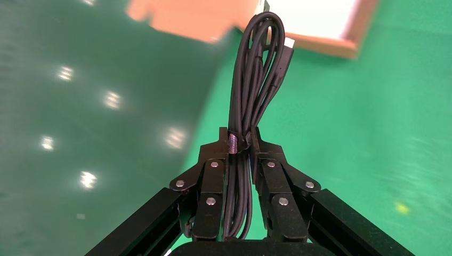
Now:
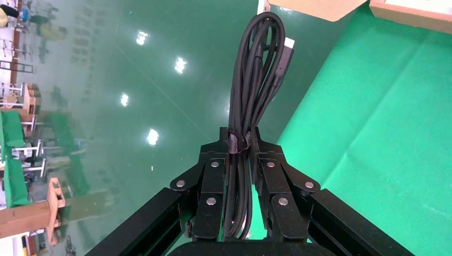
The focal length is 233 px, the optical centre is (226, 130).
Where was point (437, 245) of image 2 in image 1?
hidden
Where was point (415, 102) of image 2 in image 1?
[290, 108]
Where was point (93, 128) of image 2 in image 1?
out of view
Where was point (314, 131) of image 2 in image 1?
hidden
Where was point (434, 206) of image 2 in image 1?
hidden
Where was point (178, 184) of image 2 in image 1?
on the gripper
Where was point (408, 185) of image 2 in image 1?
hidden
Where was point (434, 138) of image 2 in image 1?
[309, 138]
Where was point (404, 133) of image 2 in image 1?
[287, 137]
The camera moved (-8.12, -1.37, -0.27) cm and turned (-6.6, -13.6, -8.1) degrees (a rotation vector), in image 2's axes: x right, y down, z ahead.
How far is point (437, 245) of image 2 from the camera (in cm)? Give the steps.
In image 1: hidden, so can't triangulate
Estimated depth ≈ 32.2 cm
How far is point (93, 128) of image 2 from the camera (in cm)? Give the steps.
In image 1: out of view, so can't triangulate
Estimated depth ≈ 108.9 cm
